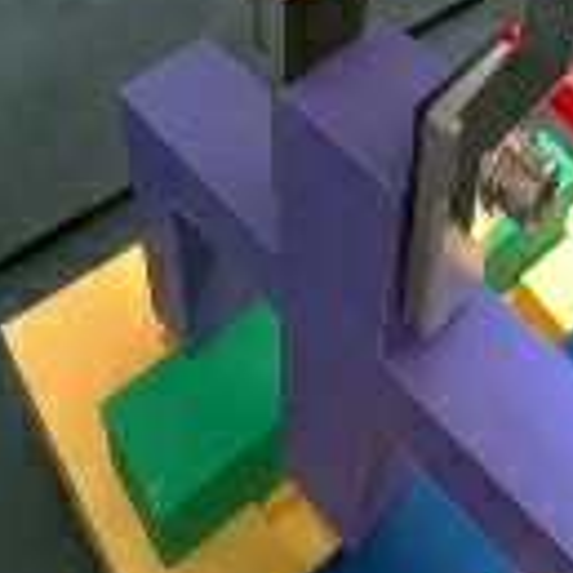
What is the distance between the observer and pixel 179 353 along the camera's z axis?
0.756 ft

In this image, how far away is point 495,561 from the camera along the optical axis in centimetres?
19.8

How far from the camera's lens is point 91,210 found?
0.37 meters

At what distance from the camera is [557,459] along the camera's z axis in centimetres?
13.1

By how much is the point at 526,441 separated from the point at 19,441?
237mm

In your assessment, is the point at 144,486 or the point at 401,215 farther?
the point at 144,486

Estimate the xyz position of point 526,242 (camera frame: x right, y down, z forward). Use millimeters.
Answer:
(97, -13, 278)

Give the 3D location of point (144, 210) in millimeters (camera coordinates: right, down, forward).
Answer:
(-42, -17, 214)

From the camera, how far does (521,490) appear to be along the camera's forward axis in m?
0.13

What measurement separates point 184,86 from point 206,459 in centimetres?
8.2

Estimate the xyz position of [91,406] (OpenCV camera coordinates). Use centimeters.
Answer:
(-6.9, 3.2, 25.1)

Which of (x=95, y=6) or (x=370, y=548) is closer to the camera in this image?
(x=370, y=548)

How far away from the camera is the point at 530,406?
0.454ft

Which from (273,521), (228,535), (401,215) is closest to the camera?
(401,215)

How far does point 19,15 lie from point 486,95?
11.49 inches

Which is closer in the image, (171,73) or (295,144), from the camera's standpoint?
(295,144)

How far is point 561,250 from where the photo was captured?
0.971ft

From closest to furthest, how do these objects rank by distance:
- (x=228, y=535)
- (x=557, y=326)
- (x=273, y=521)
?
(x=228, y=535) → (x=273, y=521) → (x=557, y=326)

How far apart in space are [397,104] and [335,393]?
53 millimetres

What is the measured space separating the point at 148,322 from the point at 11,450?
84 mm

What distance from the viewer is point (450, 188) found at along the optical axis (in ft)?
0.38

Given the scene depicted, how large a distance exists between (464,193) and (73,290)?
0.20 meters

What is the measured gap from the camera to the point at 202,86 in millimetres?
195
